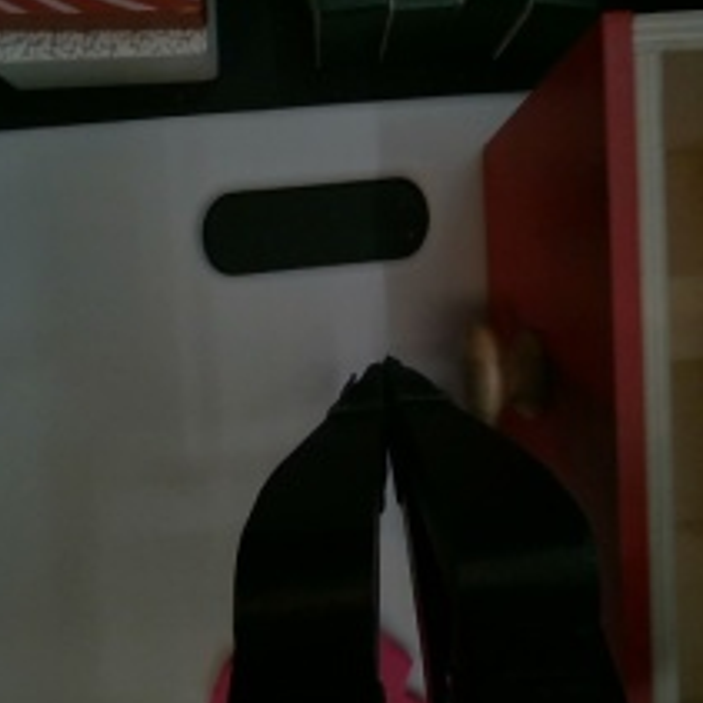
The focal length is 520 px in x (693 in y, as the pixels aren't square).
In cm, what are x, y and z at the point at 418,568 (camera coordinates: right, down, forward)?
(1.4, 3.5, 11.2)

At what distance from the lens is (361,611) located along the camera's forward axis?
71mm

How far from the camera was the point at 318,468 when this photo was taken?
91 mm

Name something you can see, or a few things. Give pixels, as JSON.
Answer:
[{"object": "board", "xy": [131, 404]}]

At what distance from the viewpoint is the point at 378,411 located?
0.368 feet

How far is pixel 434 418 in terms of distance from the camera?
106 millimetres

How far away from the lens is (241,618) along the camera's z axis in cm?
7.2

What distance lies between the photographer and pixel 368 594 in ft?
0.234

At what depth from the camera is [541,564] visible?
0.071 metres

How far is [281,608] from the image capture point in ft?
0.235
